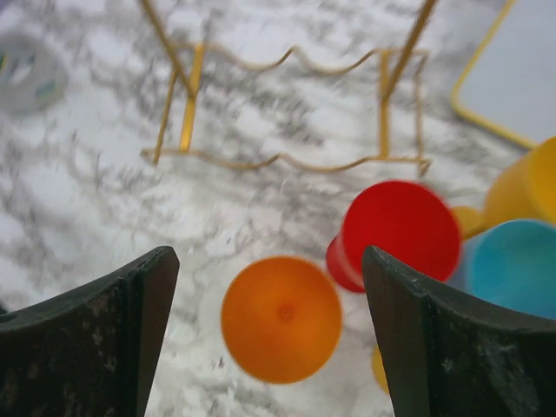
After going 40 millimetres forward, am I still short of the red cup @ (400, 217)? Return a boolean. True
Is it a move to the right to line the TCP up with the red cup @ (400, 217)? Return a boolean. True
